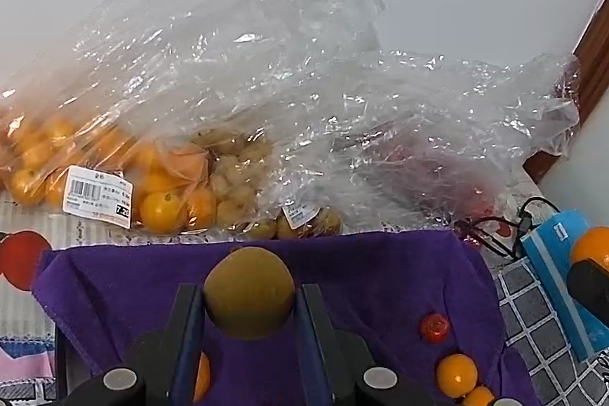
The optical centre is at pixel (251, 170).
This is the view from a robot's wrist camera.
(1) Please provide the camera-relative position of the white price label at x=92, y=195 as an (x, y, z) triple in inches, using the convention x right, y down, z forward.
Solution: [-4.4, 0.3, 12.0]
